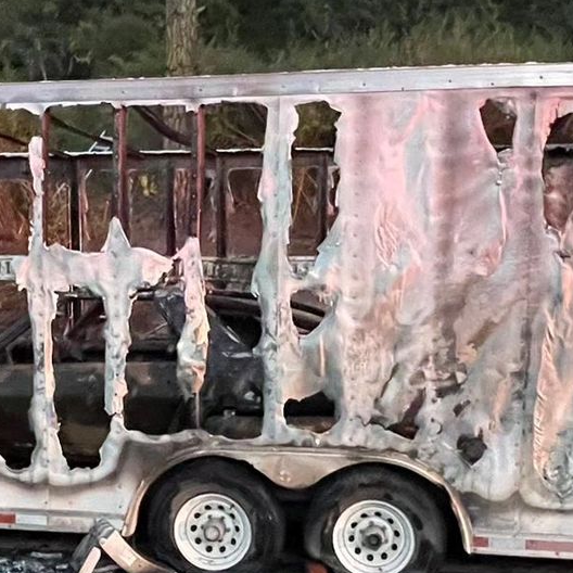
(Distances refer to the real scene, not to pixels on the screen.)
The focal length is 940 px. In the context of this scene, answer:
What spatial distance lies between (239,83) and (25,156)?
3.68 meters

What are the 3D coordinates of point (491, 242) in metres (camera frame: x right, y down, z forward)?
(1.04, -0.22, 4.82)

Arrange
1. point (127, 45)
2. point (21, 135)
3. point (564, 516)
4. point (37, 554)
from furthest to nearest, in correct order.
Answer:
point (127, 45), point (21, 135), point (37, 554), point (564, 516)

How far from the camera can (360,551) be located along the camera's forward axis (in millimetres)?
5055

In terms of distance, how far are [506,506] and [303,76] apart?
8.15ft

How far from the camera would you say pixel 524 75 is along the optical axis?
4754 mm

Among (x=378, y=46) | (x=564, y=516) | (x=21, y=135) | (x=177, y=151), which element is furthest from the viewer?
(x=378, y=46)

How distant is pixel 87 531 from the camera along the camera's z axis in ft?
17.2

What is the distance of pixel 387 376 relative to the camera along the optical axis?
4.96 metres

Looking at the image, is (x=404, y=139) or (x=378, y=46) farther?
(x=378, y=46)

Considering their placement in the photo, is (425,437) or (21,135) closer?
(425,437)

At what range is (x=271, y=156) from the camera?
16.8 feet

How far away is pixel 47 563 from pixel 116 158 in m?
2.46

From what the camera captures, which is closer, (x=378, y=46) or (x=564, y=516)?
(x=564, y=516)

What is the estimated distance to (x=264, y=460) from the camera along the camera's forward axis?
200 inches

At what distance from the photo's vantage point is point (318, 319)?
17.5ft

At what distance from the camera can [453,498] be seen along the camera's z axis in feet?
15.9

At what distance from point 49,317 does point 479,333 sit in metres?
2.43

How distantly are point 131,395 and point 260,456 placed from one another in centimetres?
119

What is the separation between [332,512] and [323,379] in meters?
0.72

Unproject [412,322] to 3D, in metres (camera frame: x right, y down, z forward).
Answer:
(0.66, 0.19, 4.91)

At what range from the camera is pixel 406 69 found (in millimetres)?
4949

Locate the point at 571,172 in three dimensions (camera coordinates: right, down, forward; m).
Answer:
(2.17, -0.86, 7.24)
